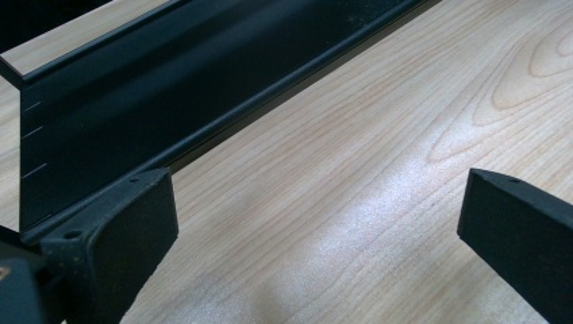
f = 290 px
Operator: How much farther into the scene does the bare table seen at (379, 176) lie than point (537, 285) (centimeters)? No need to be exact. Reply in plain English. It may not be in the frame, in which case answer absent.
Robot: The gap is 11 centimeters.
Operator: Judging from the image, how far is point (475, 38) from point (435, 120) (centimeters)? No need to be exact. Reply in plain English.
Robot: The distance is about 10 centimeters.
